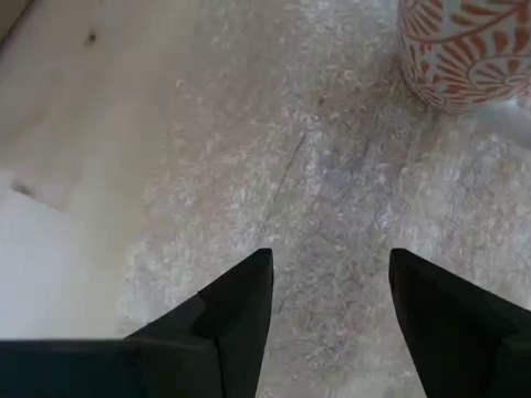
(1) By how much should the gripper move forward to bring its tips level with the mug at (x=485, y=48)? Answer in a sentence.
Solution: For the fingertips to be even with the mug at (x=485, y=48), the arm must advance 1.4 cm.
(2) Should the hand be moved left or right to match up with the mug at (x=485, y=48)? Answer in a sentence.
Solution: The lateral correction needed for the mug at (x=485, y=48) is to the right.
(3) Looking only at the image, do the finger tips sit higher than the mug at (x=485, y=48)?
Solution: No.
